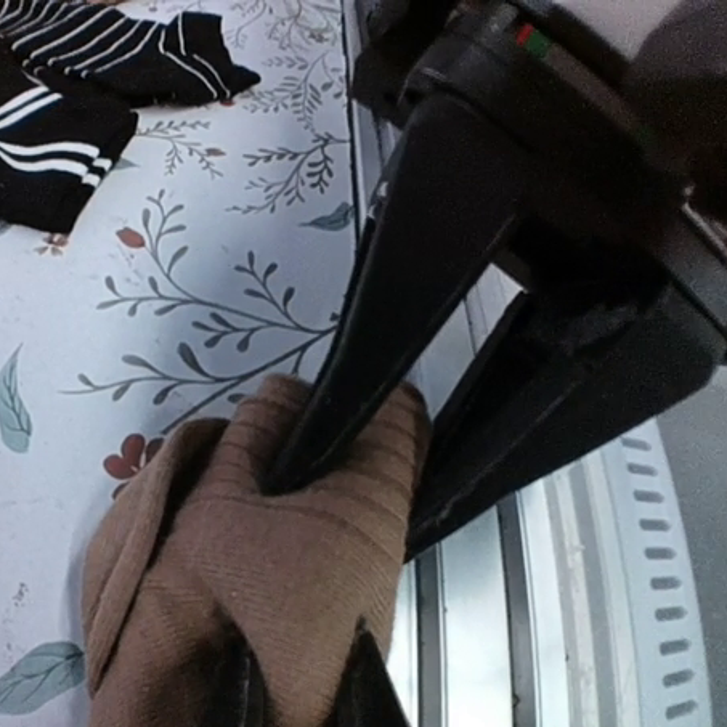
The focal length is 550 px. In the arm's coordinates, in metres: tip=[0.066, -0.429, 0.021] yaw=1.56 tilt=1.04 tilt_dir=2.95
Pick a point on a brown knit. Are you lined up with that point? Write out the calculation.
Brown knit: at (196, 557)
Where the gripper would land if it went straight down: (302, 654)
Offset right in the picture ≈ -0.022 m
Offset up in the picture ≈ 0.015 m
Picture right, in the arm's axes = (cos(yaw), sin(yaw)) = (cos(1.56), sin(1.56)) = (0.011, 1.000)
Picture up, in the arm's axes = (-sin(yaw), cos(yaw)) = (-1.000, 0.011)
Move = offset right × picture right + offset up × picture up = -0.022 × (0.011, 1.000) + 0.015 × (-1.000, 0.011) = (-0.015, -0.022) m
New position = tip + move = (0.066, -0.429) + (-0.015, -0.022) = (0.051, -0.451) m
Distance to move = √((-0.015)² + (-0.022)²) = 0.027 m
Lined up (within 0.02 m)? 0.027 ≥ 0.02, so no
